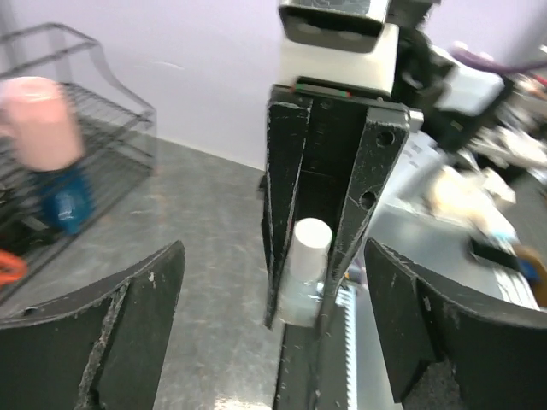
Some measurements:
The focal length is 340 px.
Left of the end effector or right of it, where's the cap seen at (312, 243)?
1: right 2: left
1: right
